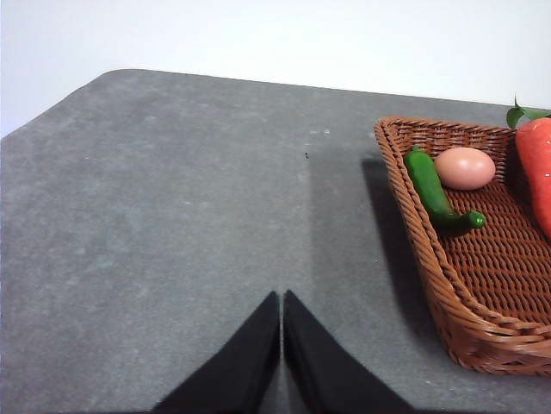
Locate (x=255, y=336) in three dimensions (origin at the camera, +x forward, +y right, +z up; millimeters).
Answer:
(92, -6, -30)

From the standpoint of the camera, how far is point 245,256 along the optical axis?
0.316 m

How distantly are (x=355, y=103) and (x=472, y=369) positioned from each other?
1.647 feet

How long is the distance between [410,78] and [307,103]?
0.684 ft

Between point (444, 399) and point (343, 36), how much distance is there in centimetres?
59.9

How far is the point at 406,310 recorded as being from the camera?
0.931 feet

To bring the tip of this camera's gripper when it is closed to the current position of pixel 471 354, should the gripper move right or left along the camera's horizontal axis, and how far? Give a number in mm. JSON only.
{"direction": "right", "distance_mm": 110}

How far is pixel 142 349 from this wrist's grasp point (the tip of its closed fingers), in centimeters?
15.4

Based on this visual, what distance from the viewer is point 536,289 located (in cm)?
29.9

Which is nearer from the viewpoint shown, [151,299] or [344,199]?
[151,299]

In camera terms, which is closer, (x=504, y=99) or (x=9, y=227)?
(x=9, y=227)

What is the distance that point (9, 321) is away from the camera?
9.71 inches

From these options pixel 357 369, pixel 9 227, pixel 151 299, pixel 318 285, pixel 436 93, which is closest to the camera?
pixel 357 369

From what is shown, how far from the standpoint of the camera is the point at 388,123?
0.417 meters

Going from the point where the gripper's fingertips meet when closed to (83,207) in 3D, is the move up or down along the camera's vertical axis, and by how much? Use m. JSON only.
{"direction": "up", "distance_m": 0.030}

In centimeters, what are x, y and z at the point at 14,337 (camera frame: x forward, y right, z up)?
(23.8, -16.3, -7.9)

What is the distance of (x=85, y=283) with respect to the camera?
0.278 metres

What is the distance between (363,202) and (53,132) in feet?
1.225

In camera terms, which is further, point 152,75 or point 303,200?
point 152,75

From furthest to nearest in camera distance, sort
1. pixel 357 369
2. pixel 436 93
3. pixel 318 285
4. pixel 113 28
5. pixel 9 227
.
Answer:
pixel 436 93
pixel 113 28
pixel 9 227
pixel 318 285
pixel 357 369

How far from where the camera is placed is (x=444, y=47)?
0.677m

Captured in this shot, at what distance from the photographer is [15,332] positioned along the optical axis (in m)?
0.241

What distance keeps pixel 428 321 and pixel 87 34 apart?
700 millimetres

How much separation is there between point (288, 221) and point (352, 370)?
285 millimetres

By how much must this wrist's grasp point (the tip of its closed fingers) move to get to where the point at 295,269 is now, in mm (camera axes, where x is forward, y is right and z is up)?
(186, 10, -19)

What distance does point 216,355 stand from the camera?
84 millimetres

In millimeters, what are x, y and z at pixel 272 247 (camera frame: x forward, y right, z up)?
(328, -8, -34)
